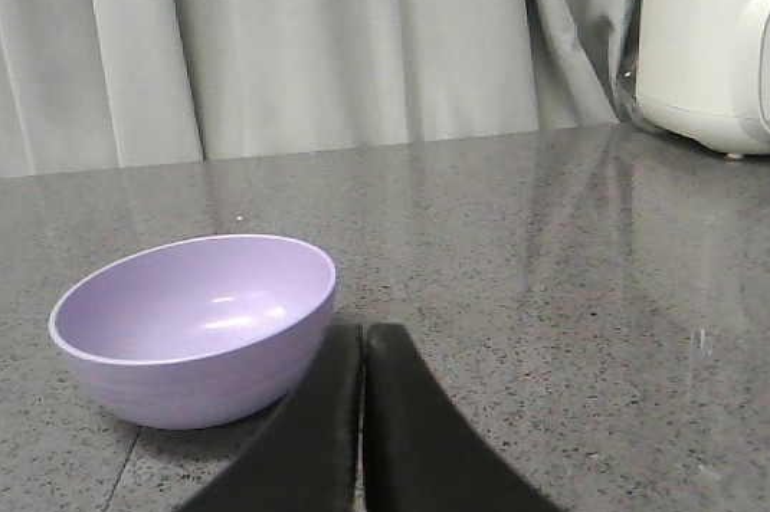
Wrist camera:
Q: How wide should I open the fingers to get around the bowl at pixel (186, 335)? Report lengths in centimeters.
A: about 11.3 centimeters
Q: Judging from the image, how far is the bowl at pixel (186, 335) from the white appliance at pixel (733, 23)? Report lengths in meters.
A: about 0.495 meters
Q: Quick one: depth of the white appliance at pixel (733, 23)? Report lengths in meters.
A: about 0.589 meters
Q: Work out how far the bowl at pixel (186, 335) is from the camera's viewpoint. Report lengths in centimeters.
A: about 38.8 centimeters
